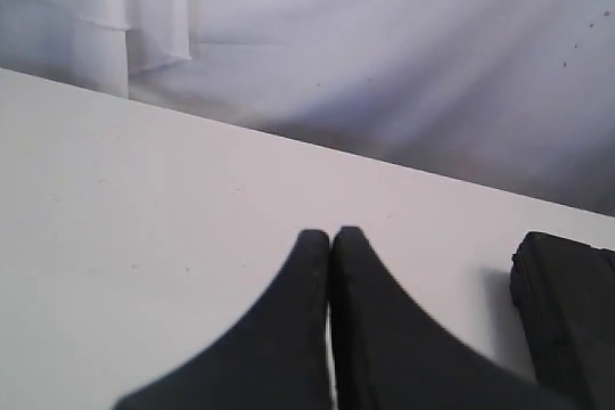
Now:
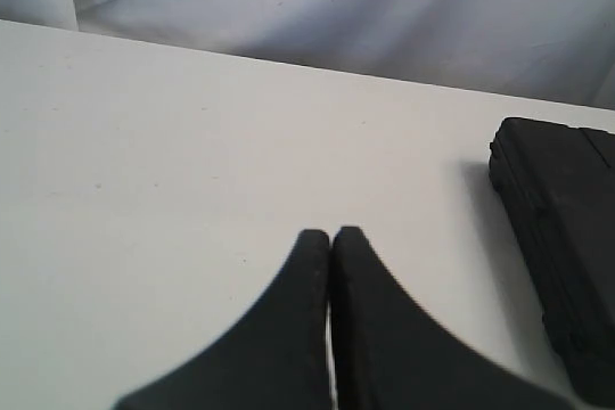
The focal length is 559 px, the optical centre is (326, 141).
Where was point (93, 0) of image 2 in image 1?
[146, 65]
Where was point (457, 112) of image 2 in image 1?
[481, 212]
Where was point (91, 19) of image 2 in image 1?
[142, 84]
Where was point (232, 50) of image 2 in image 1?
[268, 125]
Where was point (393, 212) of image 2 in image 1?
hidden
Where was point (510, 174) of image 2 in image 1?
[530, 293]
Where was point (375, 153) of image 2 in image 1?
[398, 251]
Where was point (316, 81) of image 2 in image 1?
[346, 167]
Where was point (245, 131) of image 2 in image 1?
[276, 217]
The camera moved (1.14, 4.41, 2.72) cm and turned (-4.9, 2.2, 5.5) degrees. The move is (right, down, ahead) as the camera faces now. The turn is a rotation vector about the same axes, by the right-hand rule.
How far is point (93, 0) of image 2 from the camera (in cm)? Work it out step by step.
Match in image 1: (146, 65)
Lens distortion: small
Corrected for the turn = (146, 65) rotated by (4.9, -2.2, -5.5) degrees = (110, 34)
Disparity in y = 34 - 0 = 34 px
Pixels from centre = 34 - 141 = -107 px
Depth = (focal length * move down - pixels from centre * move ahead) / disparity = (559 * 4.41 - (-107) * 2.72) / 34 = (2465.19 - (-291.04)) / 34 = 2756.23 / 34 = 81.1 cm
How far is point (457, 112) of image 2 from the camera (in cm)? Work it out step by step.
Match in image 1: (481, 212)
Lens distortion: small
Corrected for the turn = (481, 212) rotated by (4.9, -2.2, -5.5) degrees = (461, 150)
Disparity in y = 150 - 112 = 38 px
Pixels from centre = 150 - 141 = 9 px
Depth = (focal length * move down - pixels from centre * move ahead) / disparity = (559 * 4.41 - 9 * 2.72) / 38 = (2465.19 - 24.48) / 38 = 2440.71 / 38 = 64.2 cm
